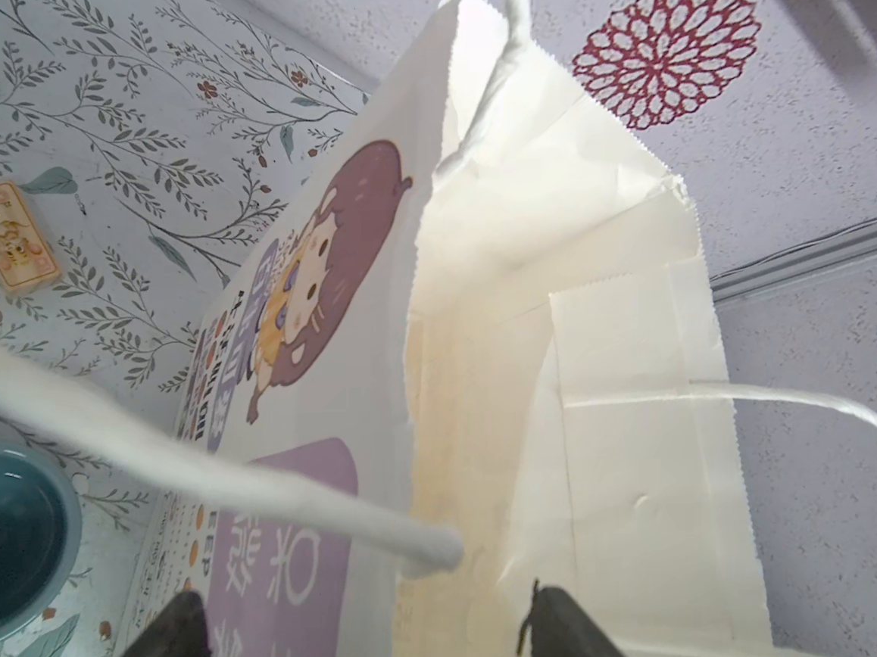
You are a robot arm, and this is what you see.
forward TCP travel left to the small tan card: 8.6 inches.
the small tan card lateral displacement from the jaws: 7.9 inches left.
